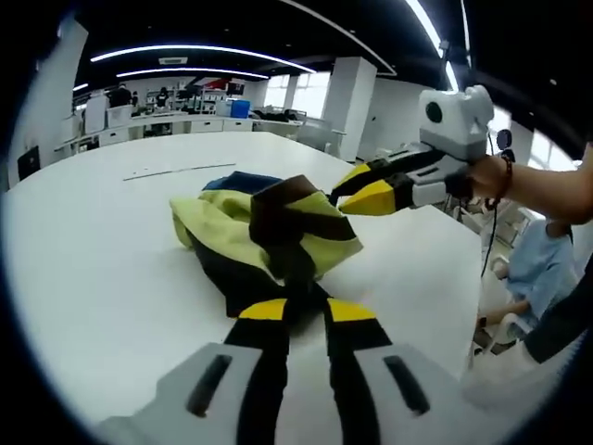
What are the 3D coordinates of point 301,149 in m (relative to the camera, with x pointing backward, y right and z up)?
(-0.785, -0.017, 0.282)

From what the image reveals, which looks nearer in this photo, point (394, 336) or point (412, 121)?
point (394, 336)

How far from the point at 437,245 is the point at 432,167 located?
0.223 m

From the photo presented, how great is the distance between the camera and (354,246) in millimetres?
153

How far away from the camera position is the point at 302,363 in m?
0.115

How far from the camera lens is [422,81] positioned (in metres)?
3.230

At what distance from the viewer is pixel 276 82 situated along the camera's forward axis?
5.569 m

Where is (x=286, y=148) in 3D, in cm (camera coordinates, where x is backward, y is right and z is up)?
(-73.8, -7.4, 27.0)

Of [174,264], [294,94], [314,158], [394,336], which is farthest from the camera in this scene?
[294,94]

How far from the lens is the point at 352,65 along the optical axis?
131.96 inches

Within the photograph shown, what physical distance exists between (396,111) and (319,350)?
5.332m

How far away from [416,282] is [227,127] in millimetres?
2469

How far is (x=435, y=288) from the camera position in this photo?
207mm

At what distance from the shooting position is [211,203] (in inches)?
7.29

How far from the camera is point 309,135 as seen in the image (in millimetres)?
2793

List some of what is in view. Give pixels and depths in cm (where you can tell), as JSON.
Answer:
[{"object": "white table", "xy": [102, 268]}, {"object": "garment", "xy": [250, 232], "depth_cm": 14.1}]

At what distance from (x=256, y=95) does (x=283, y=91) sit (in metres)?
1.152

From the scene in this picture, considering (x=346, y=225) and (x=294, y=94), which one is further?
(x=294, y=94)
